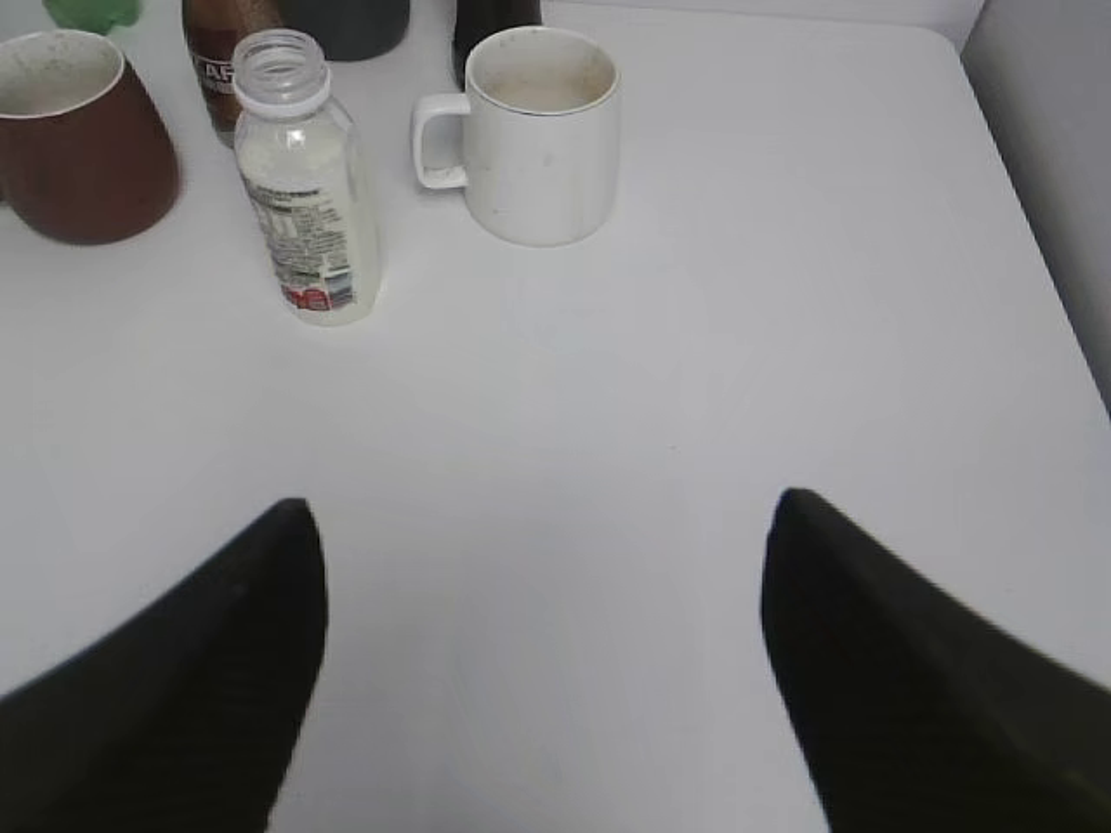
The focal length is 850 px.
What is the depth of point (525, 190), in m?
0.452
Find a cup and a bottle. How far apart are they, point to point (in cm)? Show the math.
Cup: pixel (87, 151), depth ≈ 42.6 cm
Bottle: pixel (299, 157), depth ≈ 36.3 cm
Gap across the image ≈ 12.5 cm
Depth gap = 42.6 − 36.3 = 6.3 cm
Distance = √(gap across the image² + depth gap²) = √(12.5² + 6.3²) = 14.0 cm
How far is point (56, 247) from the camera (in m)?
0.465
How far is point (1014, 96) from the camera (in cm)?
58.5
